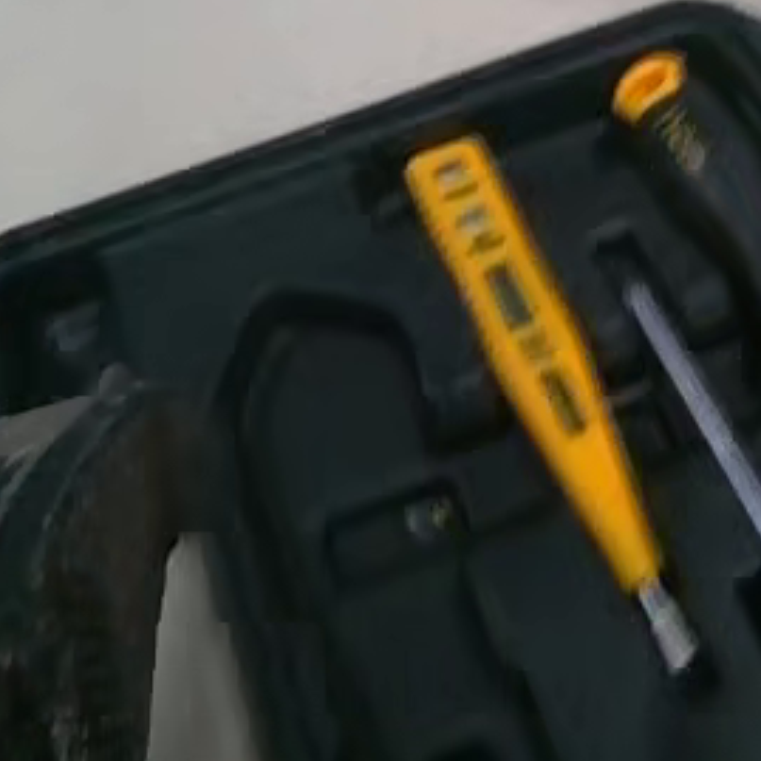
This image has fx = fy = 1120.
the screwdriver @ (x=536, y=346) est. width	1.6 cm.
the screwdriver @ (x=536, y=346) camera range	21.8 cm.
